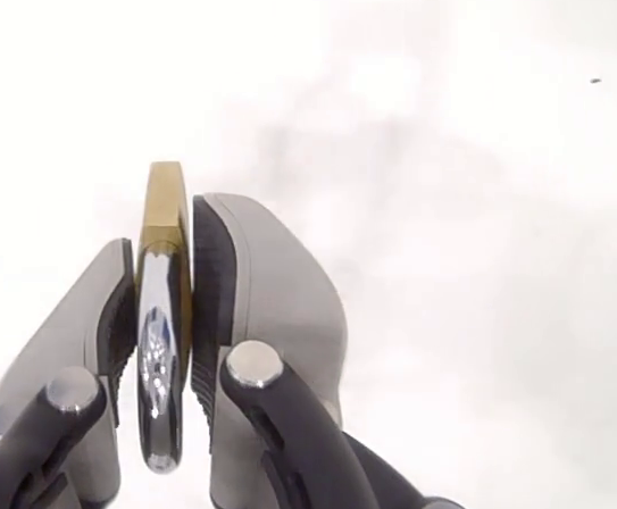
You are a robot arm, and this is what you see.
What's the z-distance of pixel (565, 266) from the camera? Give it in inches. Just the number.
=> 6.6
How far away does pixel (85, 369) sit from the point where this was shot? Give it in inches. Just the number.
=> 3.4
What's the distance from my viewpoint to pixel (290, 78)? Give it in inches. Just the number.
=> 6.0
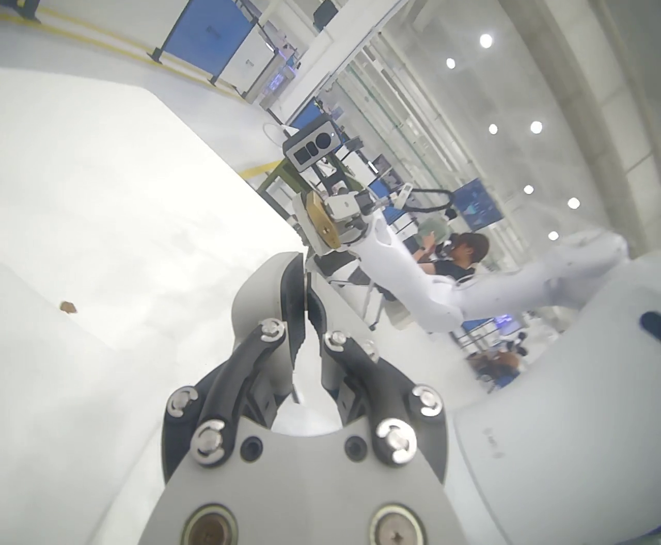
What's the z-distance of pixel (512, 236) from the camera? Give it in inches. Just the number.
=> 183.6
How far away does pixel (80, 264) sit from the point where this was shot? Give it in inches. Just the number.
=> 9.5
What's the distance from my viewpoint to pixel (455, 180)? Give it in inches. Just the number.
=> 189.9
